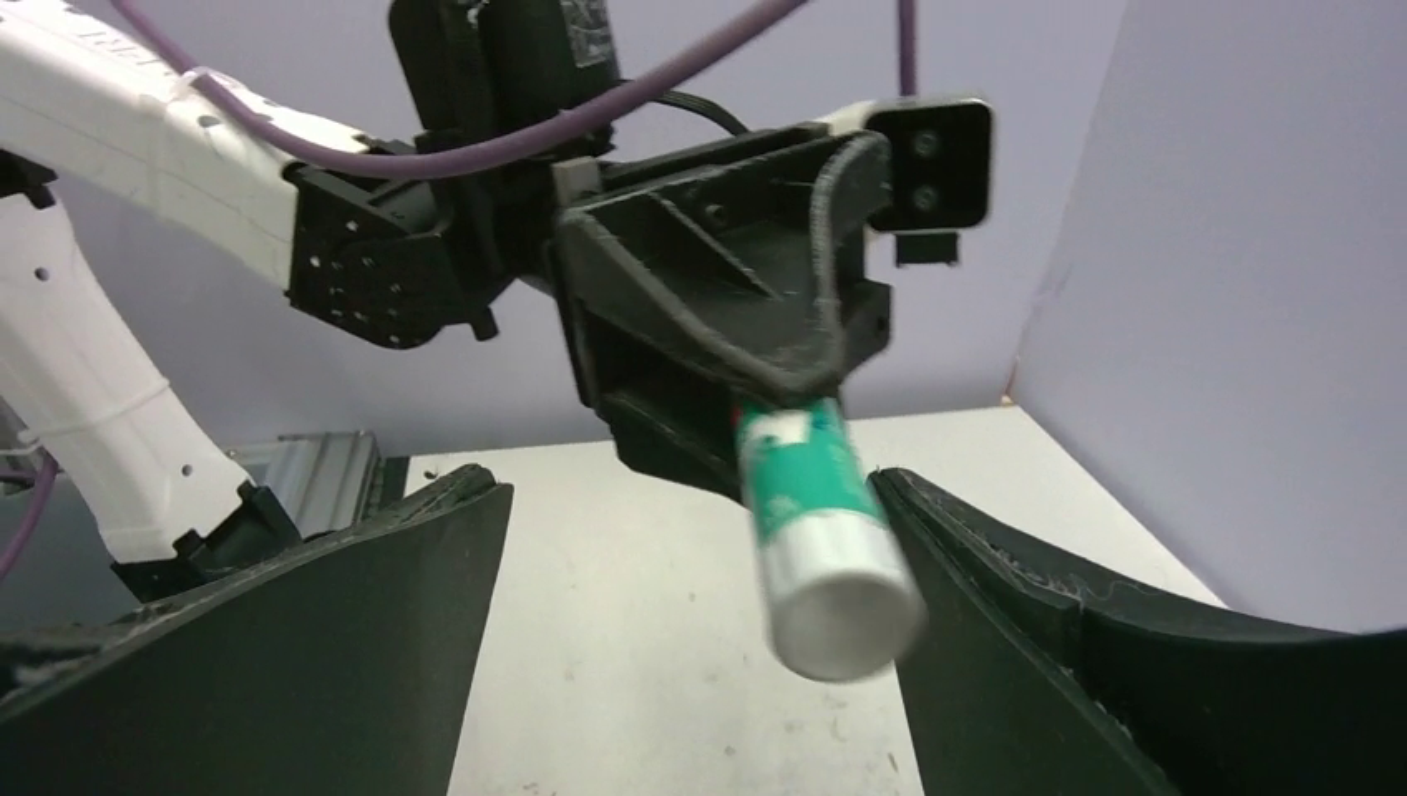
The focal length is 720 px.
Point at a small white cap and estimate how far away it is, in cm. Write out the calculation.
Pixel: (847, 612)
Edges: (831, 511), (856, 678)
Apparent span = sqrt((856 - 831)**2 + (678 - 511)**2) = 169 px
True span ~ 2.3 cm
Distance = focal length * true span / apparent span = 720 * 2.3 / 169 = 9.8 cm
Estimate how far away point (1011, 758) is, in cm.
8.4
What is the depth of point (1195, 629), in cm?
6.6
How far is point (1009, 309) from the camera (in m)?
0.840
